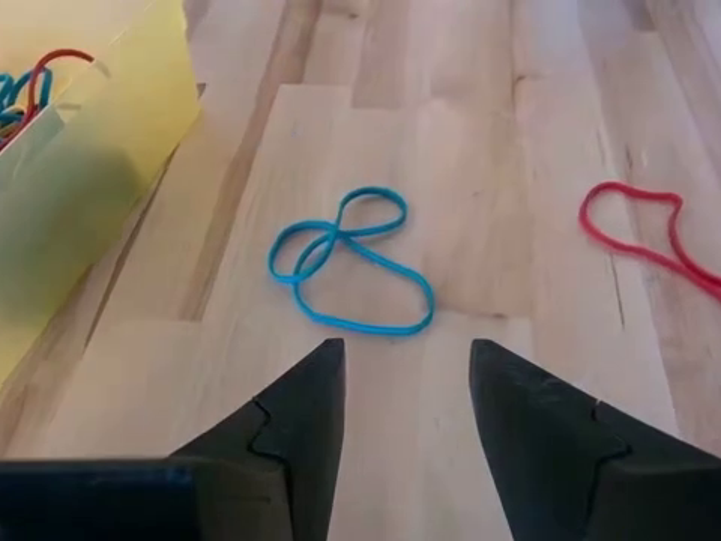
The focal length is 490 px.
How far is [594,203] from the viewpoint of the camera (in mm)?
218

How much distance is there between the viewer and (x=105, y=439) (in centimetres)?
17.2

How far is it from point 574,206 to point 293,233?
0.127 m

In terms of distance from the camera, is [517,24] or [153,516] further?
[517,24]

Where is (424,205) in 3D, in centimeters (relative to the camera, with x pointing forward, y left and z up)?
(22.3, -2.9, 3.0)

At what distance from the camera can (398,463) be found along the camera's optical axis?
0.530 feet

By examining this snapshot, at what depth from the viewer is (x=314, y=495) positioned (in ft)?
0.239

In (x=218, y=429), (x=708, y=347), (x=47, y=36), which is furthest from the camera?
(x=47, y=36)

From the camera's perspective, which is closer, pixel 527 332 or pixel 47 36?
pixel 527 332

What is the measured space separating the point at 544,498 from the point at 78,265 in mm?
205

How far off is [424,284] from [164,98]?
153mm

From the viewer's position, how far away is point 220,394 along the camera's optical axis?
17.9 cm

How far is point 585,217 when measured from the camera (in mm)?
213

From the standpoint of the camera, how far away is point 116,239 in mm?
223

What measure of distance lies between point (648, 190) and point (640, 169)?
14 mm

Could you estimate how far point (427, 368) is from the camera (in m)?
0.180

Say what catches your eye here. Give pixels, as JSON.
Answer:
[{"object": "red band", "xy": [702, 277]}]

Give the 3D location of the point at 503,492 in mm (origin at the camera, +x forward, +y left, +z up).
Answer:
(86, -26, -40)
